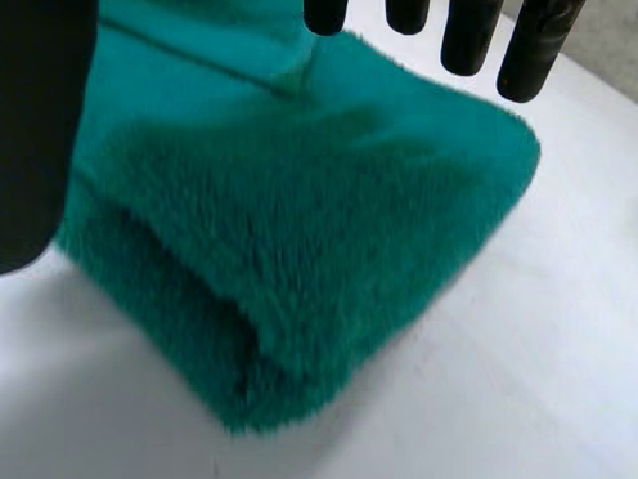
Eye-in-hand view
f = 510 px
* **point 300,466 distance from lens:** 12.8 centimetres
* **point 633,68 camera depth:** 57.6 centimetres
* **point 564,437 depth estimate:** 17.2 centimetres
* **point 624,179 z distance from camera:** 36.7 centimetres
* **closest between point 353,385 and point 555,406:** Point 353,385
